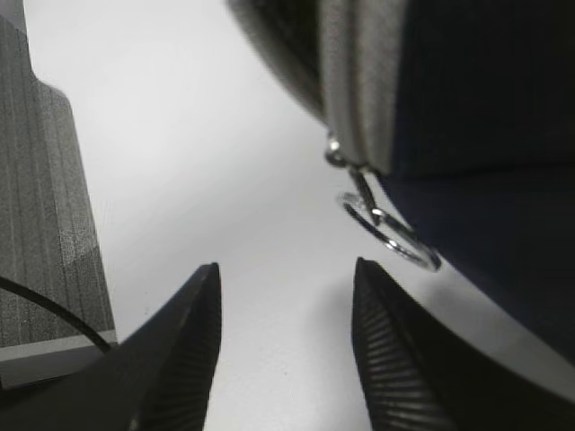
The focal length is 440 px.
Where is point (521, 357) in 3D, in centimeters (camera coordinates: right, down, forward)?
(7.8, 5.3, 14.9)

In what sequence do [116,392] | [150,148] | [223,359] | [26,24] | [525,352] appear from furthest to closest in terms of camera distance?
1. [26,24]
2. [150,148]
3. [223,359]
4. [525,352]
5. [116,392]

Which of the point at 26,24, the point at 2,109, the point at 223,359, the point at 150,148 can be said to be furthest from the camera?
the point at 2,109

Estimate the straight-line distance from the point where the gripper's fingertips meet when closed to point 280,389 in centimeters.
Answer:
7.3

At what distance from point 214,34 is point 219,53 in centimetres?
1.8

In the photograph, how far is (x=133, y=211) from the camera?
0.242 m

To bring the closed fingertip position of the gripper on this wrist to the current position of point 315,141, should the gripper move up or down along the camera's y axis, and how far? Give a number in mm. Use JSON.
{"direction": "up", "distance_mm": 54}

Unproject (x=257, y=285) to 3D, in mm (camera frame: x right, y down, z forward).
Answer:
(-14, 39, 196)

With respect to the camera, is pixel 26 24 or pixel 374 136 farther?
pixel 26 24

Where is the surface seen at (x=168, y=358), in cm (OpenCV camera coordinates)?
(-2.0, 2.7, 7.4)

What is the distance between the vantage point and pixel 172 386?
2.88 inches

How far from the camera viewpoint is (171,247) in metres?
0.223

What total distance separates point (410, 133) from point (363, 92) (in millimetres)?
11

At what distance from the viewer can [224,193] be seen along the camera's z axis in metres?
0.224

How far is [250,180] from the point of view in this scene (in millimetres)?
221

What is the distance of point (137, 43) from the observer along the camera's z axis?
0.303 metres

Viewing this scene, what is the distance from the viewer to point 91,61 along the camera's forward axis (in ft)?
1.033

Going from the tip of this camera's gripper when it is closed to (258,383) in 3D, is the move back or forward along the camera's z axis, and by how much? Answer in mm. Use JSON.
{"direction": "forward", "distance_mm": 58}

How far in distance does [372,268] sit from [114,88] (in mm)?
244

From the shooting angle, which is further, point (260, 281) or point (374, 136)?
point (260, 281)

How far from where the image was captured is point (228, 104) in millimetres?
248

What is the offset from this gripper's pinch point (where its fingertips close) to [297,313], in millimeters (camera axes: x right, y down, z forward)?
(5, 23, 63)

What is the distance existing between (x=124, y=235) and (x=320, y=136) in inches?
4.62

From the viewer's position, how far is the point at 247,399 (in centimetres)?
17.8

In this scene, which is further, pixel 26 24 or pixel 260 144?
pixel 26 24

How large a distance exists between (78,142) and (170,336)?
0.239 metres

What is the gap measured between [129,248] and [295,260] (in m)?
0.095
